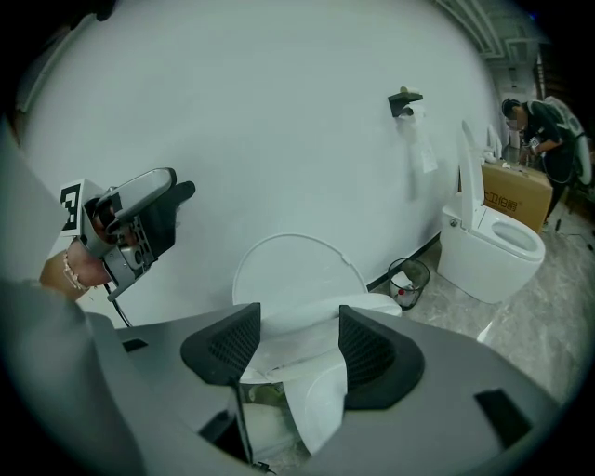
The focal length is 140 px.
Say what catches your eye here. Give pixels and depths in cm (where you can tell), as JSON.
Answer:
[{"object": "waste bin", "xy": [409, 279], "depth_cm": 79.8}, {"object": "seat", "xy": [318, 409]}]

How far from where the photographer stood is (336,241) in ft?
2.13

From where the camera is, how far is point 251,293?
0.29 meters

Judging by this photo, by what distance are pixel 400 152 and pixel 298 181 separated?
54.6cm

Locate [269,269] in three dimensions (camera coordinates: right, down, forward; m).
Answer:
(-0.062, 0.071, 0.295)

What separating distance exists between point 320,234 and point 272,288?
1.209 ft

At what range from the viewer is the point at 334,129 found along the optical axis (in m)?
0.44

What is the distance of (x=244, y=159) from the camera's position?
1.365 ft

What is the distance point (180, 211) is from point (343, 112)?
0.71m

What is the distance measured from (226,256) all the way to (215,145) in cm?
41.4

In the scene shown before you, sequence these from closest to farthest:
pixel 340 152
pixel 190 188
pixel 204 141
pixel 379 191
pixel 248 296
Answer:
pixel 190 188, pixel 248 296, pixel 204 141, pixel 340 152, pixel 379 191

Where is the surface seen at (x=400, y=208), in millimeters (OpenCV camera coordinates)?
(574, -156, 681)

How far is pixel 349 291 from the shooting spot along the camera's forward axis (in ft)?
1.09

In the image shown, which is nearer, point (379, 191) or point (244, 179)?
point (244, 179)

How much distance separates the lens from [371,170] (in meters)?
0.55

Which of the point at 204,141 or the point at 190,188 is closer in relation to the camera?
the point at 190,188

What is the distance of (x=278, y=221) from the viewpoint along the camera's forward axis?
53.9 centimetres

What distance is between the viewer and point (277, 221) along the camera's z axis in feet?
1.77
